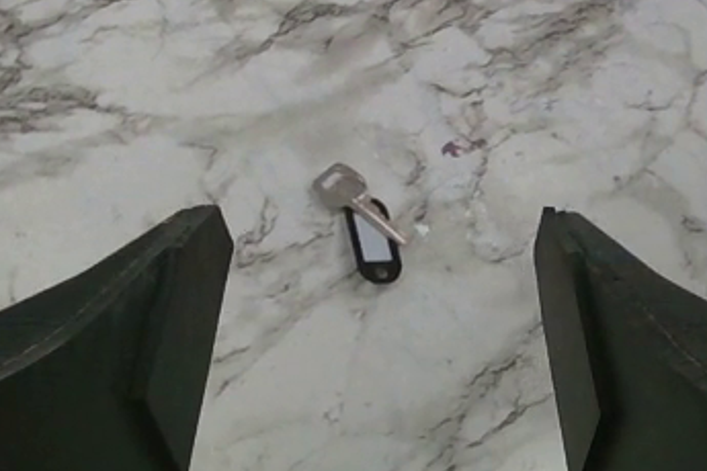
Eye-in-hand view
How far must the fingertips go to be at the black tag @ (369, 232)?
235 mm
